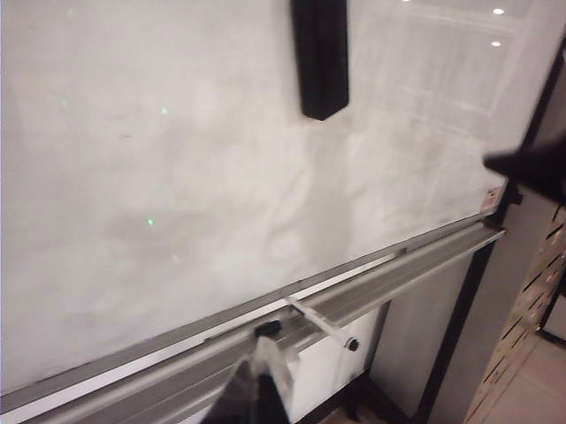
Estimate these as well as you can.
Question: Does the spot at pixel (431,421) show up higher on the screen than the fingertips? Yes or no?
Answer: no

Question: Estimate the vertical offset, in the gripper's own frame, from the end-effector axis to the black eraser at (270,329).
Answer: down 18.7cm

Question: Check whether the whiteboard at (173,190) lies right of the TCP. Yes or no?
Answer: no

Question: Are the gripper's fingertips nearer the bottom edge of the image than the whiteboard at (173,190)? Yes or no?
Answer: yes

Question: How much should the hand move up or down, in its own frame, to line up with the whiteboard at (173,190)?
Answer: up 3.2cm

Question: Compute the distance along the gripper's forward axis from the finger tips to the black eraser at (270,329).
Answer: approximately 23.1cm

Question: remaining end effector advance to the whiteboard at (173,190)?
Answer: approximately 16.6cm

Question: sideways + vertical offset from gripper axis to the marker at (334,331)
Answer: right 6.6cm, down 18.7cm

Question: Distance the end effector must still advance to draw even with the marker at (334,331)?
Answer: approximately 23.0cm

